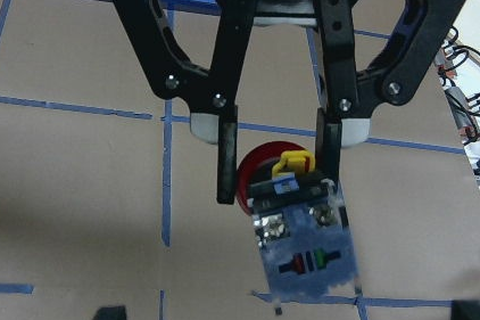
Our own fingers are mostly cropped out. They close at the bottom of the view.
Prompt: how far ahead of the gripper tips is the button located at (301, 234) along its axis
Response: ~1.9 cm

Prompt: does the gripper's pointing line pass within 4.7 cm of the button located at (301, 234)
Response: yes

